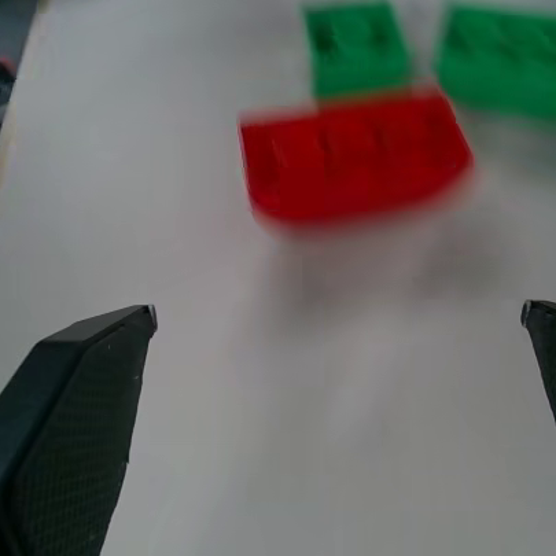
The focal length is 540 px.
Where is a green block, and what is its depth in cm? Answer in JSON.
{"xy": [358, 50], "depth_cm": 17.8}
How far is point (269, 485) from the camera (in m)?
0.130
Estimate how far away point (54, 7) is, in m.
0.233
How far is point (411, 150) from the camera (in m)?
0.152
